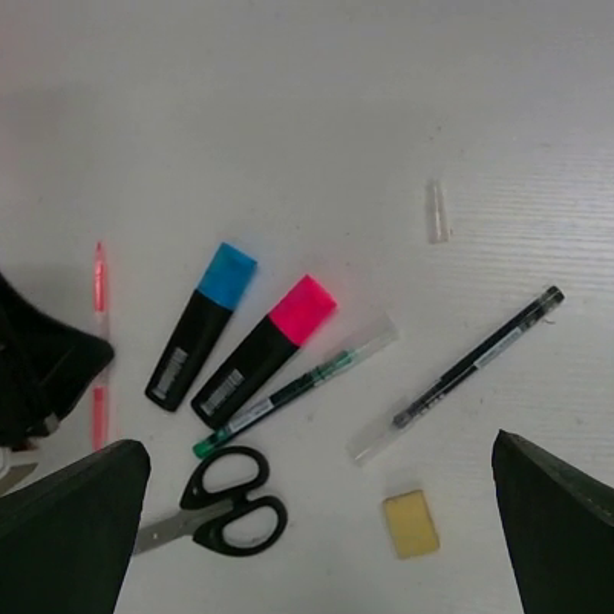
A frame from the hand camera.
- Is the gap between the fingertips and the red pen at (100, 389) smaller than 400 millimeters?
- yes
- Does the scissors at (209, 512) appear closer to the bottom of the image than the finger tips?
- Yes.
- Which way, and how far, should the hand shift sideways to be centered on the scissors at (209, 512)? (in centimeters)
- Approximately 7.3 centimeters left.
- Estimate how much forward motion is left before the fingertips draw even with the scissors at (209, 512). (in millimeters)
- 88 millimeters.
